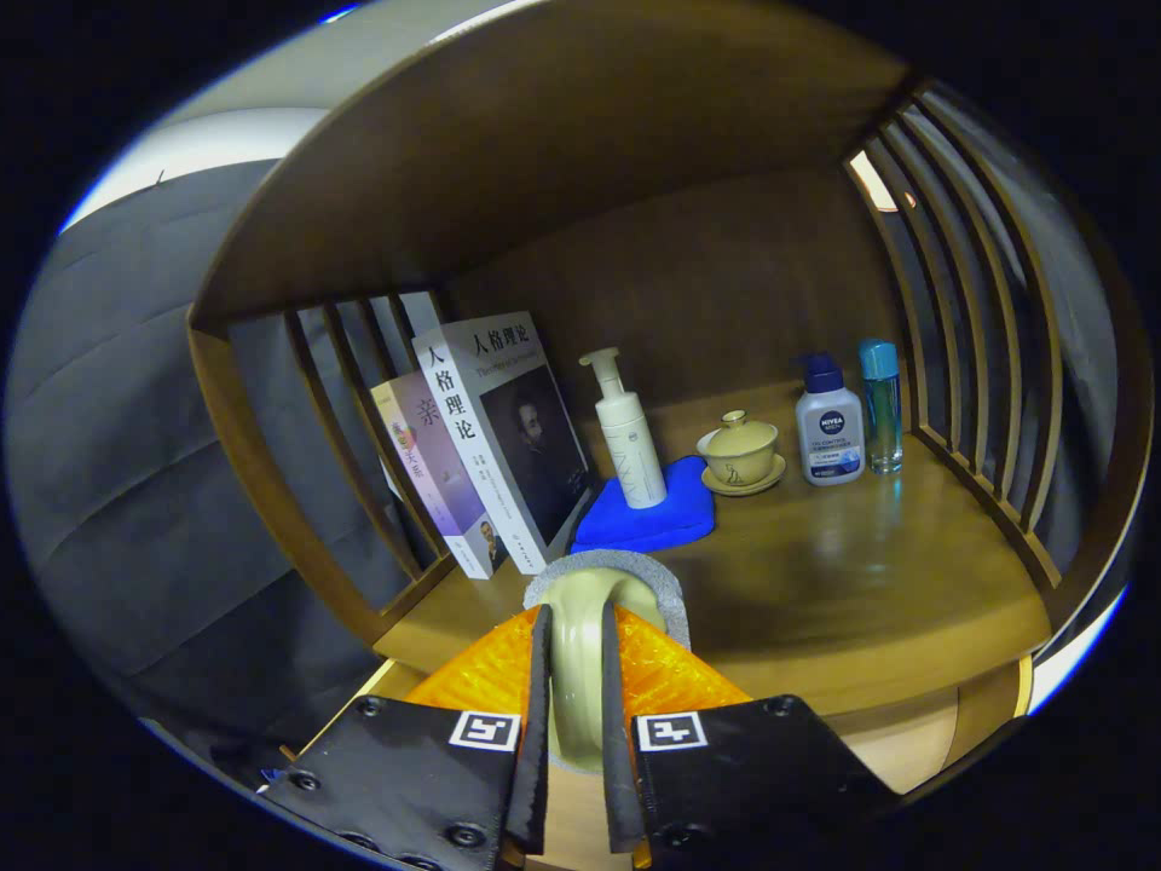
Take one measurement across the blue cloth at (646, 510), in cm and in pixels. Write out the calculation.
True span ≈ 13.1 cm
Endpoints: (579, 527), (711, 494)
Span in the image = √((711 − 579)² + (527 − 494)²) = 136 px
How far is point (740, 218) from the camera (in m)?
0.323
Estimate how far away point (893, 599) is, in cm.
17.9
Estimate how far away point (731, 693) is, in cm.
7.8
